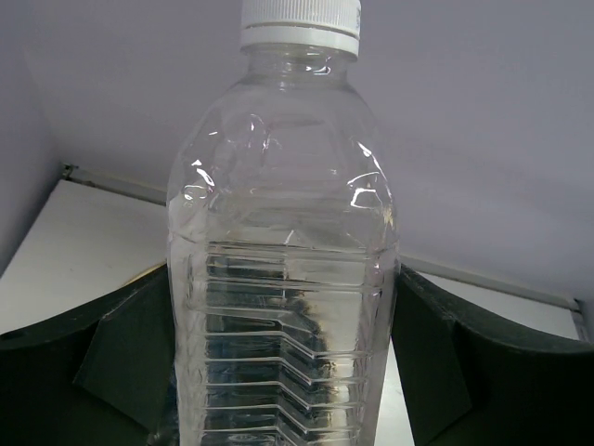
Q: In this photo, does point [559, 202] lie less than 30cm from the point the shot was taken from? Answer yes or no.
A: No
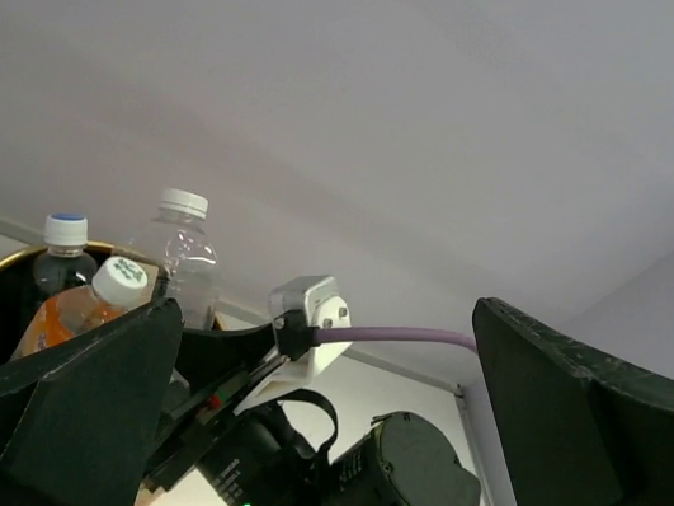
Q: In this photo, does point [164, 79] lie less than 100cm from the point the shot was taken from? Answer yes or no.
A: Yes
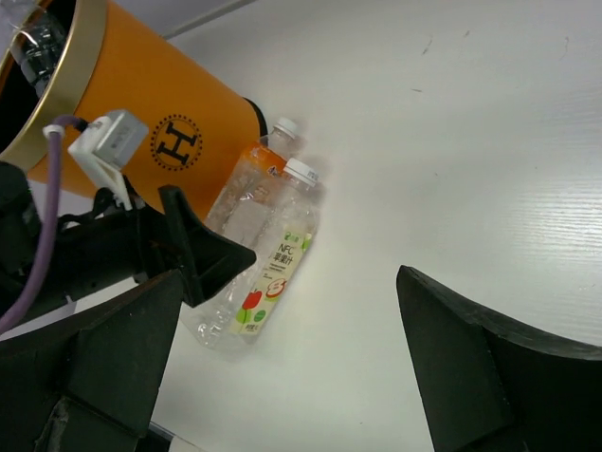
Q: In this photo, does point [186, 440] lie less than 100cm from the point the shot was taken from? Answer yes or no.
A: Yes
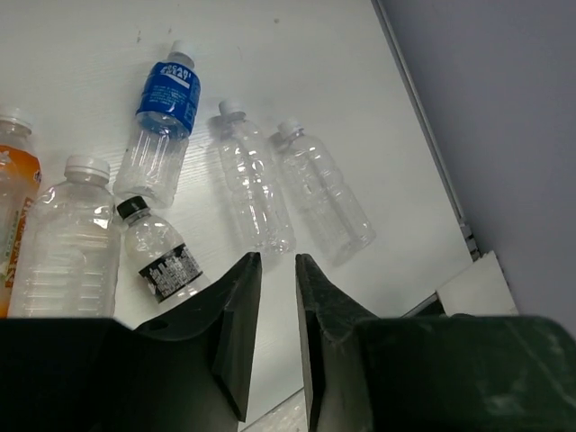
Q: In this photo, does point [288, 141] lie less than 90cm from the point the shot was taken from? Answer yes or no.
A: Yes
